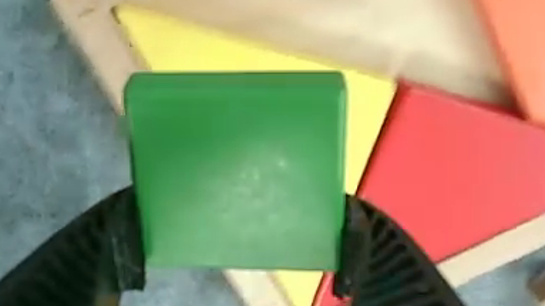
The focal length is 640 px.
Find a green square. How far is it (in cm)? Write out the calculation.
Location: (236, 167)
Opposite edges: (131, 171), (343, 171)
Size in pixels = 343 - 131 = 212 px
Real size: about 3.6 cm
Depth = focal length * real size / size in pixels = 640 * 3.6 / 212 = 10.9 cm
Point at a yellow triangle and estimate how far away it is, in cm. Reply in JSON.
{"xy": [185, 50], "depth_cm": 14.9}
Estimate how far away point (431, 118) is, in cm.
15.6
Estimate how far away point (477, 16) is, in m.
0.156
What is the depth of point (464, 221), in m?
0.166
